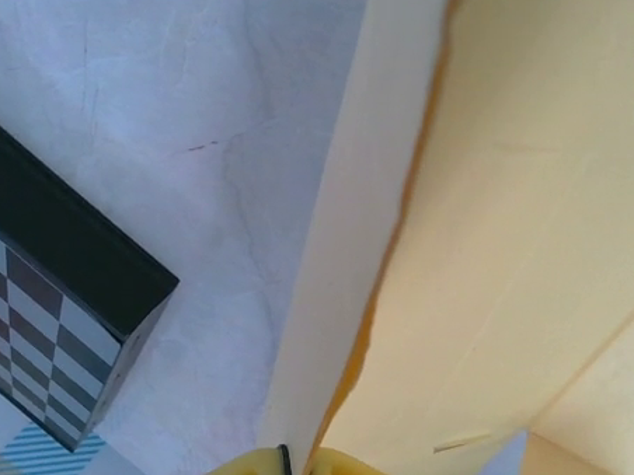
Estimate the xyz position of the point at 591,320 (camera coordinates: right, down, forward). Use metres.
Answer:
(0.072, 0.022, 0.147)

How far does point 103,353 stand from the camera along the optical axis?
0.985 feet

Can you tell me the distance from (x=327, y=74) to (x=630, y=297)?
103 millimetres

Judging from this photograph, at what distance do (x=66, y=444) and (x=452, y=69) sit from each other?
549 millimetres

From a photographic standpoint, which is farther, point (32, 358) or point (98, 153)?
point (32, 358)

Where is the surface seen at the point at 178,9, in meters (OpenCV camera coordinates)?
(-0.045, -0.074, 0.181)

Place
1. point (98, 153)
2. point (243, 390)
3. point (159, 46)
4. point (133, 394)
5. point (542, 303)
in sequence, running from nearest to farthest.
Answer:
1. point (542, 303)
2. point (159, 46)
3. point (98, 153)
4. point (243, 390)
5. point (133, 394)

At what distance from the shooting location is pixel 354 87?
16.7 centimetres

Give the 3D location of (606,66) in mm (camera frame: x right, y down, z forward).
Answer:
(57, -34, 114)

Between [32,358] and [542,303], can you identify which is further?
[32,358]

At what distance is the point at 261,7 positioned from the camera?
0.544 feet

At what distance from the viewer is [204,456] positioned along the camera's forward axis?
453mm

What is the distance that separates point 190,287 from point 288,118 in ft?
0.44

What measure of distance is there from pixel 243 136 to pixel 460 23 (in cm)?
10.3

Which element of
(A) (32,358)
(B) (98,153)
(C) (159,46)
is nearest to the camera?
(C) (159,46)

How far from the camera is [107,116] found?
0.23 meters

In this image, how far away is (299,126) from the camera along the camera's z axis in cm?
18.6

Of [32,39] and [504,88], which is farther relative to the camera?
[32,39]

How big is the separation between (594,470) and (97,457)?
618mm

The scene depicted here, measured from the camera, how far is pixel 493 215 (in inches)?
5.07

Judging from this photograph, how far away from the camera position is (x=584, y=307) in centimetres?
14.4

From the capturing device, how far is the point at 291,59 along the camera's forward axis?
0.17 metres

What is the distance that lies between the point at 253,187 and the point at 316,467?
0.489 feet
